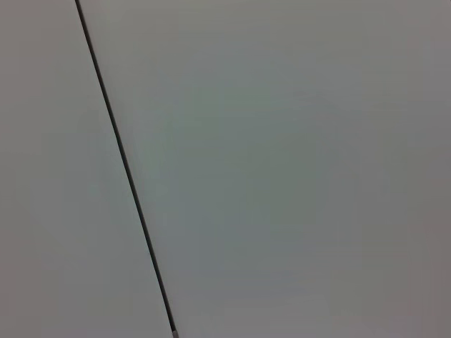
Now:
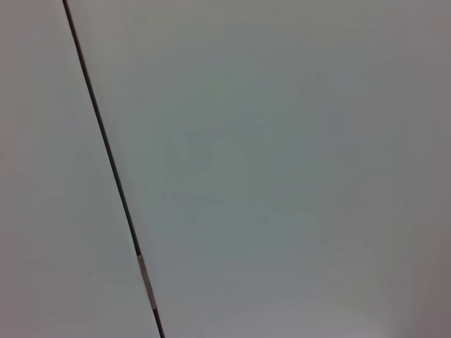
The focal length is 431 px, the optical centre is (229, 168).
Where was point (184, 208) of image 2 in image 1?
[216, 282]
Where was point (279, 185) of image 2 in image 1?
[308, 257]
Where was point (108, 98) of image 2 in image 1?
[143, 179]
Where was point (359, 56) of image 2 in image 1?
[378, 131]
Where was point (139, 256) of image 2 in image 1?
[173, 331]
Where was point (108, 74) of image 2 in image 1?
[143, 157]
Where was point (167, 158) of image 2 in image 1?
[199, 233]
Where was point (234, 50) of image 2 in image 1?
[259, 130]
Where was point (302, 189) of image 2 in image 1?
[331, 260]
